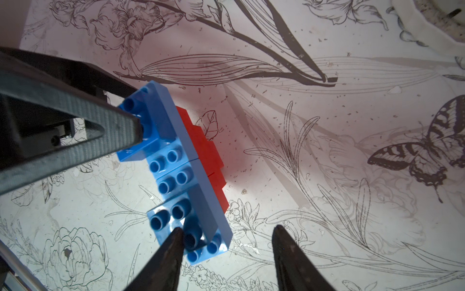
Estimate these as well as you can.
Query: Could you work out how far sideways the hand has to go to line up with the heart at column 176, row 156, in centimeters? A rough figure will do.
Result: 4cm to the left
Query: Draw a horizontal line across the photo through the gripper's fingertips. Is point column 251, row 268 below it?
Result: yes
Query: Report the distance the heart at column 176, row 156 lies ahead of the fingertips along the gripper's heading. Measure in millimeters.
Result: 33mm
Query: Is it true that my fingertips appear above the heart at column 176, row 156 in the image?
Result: no
